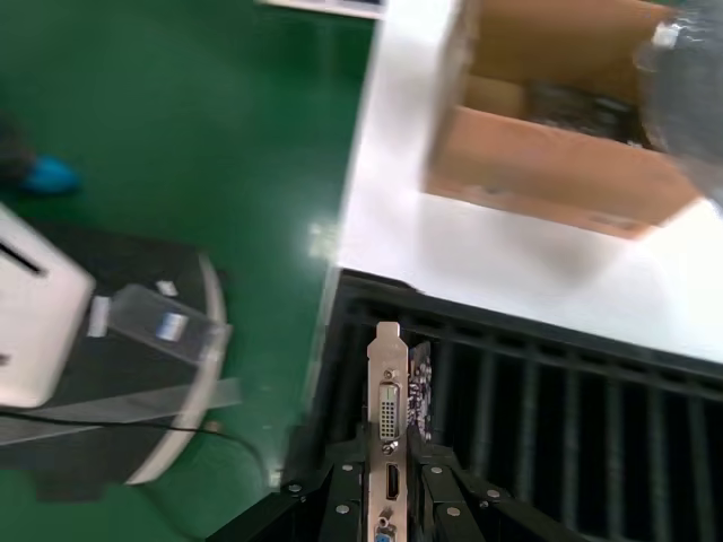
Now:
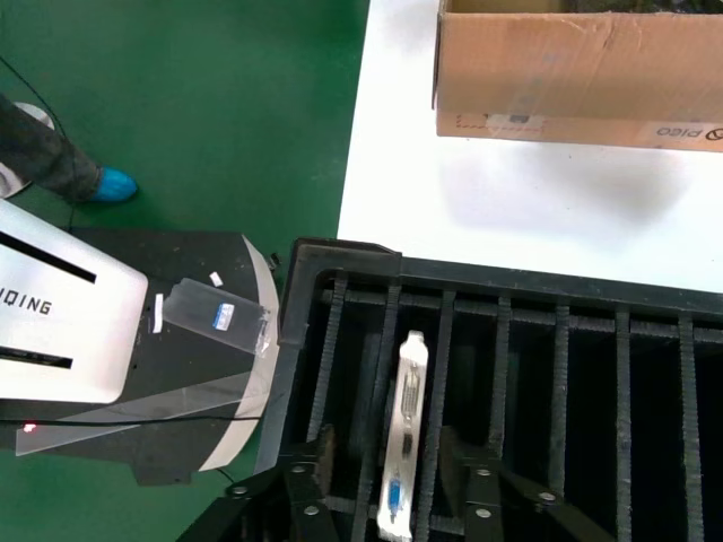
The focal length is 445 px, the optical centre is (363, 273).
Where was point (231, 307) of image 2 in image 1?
[177, 318]
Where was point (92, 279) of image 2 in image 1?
[40, 272]
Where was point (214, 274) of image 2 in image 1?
[162, 283]
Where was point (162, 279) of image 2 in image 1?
[104, 282]
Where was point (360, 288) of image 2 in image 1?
[380, 315]
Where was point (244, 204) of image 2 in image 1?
[193, 216]
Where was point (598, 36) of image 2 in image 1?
[562, 146]
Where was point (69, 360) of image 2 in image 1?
[6, 357]
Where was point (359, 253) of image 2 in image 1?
[388, 287]
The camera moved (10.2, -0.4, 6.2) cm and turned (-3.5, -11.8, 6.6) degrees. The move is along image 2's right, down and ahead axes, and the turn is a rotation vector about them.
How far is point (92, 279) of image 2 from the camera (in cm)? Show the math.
In image 1: (40, 272)
Lens distortion: small
With the camera's turn undone = (40, 272) rotated by (3.5, 11.8, -6.6) degrees = (163, 274)
Disparity in x = 163 - 92 = 71 px
Pixels from centre = 163 - 363 = -200 px
Depth = (focal length * move right - pixels from centre * move ahead) / disparity = (445 * 10.2 - (-200) * 6.2) / 71 = (4539 - (-1240)) / 71 = 5779 / 71 = 81.4 cm
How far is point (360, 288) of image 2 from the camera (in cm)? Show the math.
In image 1: (380, 315)
Lens distortion: small
With the camera's turn undone = (380, 315) rotated by (3.5, 11.8, -6.6) degrees = (477, 281)
Disparity in x = 477 - 360 = 117 px
Pixels from centre = 477 - 363 = 114 px
Depth = (focal length * move right - pixels from centre * move ahead) / disparity = (445 * 10.2 - 114 * 6.2) / 117 = (4539 - 706.8) / 117 = 3832.2 / 117 = 32.8 cm
